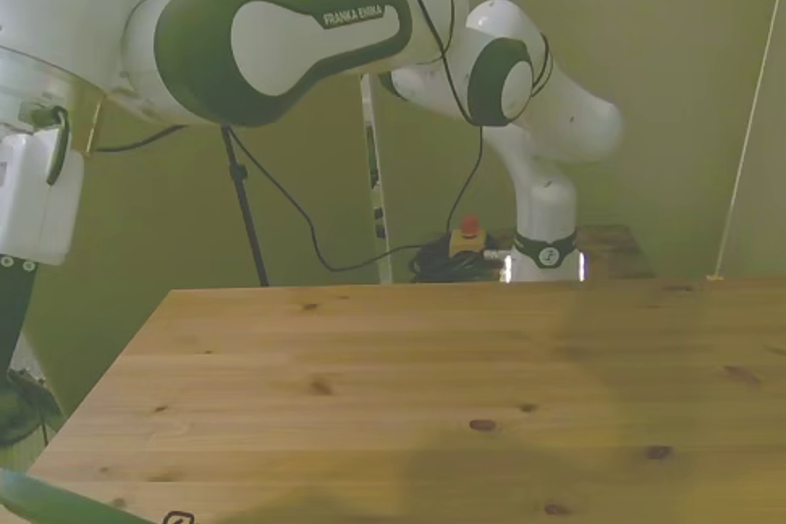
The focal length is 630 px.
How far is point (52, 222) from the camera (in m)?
0.37
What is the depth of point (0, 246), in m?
0.36
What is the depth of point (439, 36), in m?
0.70
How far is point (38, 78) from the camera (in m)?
0.40
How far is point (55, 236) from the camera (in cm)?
37.5
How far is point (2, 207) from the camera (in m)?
0.36
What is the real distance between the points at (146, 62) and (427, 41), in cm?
32.7
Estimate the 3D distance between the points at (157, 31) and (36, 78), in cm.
8.2
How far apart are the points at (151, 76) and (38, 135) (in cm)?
10.7
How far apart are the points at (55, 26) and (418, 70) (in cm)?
44.2
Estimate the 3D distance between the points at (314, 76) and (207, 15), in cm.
9.3
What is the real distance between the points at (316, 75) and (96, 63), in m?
0.15
